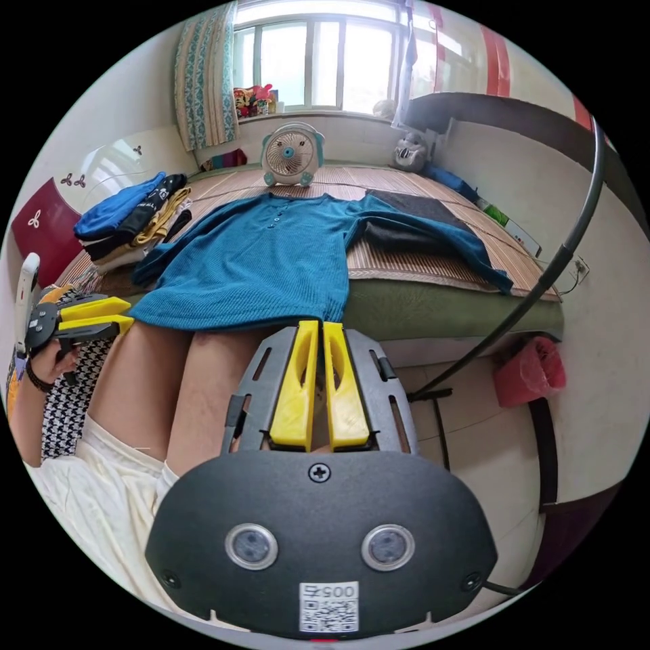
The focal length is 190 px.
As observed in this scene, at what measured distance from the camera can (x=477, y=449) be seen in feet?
1.75

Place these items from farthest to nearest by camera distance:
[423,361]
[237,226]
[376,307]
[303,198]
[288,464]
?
[423,361]
[303,198]
[237,226]
[376,307]
[288,464]

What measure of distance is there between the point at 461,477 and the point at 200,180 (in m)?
2.38

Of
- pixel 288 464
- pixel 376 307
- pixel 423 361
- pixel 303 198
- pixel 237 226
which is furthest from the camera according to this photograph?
pixel 423 361

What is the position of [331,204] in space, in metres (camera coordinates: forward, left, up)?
(0.535, -0.015, 0.398)

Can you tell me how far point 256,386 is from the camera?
7.5 cm

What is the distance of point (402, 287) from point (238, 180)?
1.13 metres

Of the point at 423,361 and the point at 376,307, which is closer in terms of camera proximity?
the point at 376,307

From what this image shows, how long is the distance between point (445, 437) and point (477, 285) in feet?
1.92

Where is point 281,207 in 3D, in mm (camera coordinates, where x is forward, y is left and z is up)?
(526, 145, 388)

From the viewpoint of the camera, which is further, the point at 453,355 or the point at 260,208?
the point at 453,355

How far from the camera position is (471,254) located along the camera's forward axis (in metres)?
0.35

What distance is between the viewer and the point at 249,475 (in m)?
0.04

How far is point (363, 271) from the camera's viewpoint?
0.35 m

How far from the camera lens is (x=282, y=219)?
1.538 feet

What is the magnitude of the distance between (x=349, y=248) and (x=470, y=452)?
872mm

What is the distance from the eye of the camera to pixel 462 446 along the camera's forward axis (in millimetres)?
553

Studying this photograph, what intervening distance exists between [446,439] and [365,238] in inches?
30.15

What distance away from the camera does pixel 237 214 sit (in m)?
0.48

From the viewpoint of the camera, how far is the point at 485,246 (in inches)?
17.96

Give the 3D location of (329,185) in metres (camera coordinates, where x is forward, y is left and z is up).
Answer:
(0.690, -0.012, 0.621)

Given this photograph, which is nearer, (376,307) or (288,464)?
(288,464)

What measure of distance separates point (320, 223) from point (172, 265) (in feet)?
1.26
